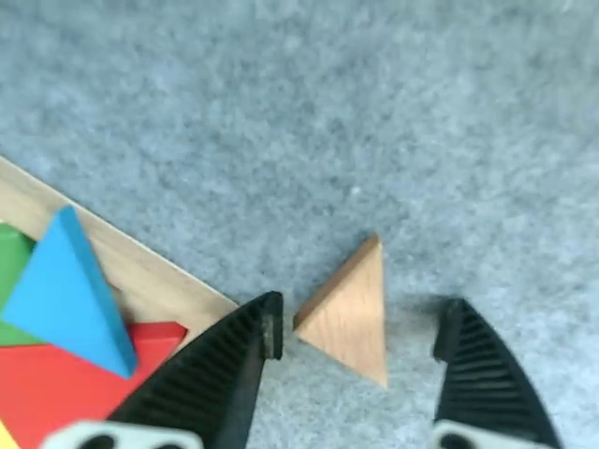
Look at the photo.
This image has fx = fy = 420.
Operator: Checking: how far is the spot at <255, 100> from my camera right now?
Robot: Looks like 0.097 m.
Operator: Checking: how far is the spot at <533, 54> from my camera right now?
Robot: Looks like 0.091 m.
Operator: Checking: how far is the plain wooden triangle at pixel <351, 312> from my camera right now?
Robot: Looks like 0.111 m.
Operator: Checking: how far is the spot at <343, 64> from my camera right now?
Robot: Looks like 0.093 m.
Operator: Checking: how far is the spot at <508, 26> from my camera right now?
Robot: Looks like 0.089 m.
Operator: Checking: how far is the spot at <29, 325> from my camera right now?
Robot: Looks like 0.108 m.
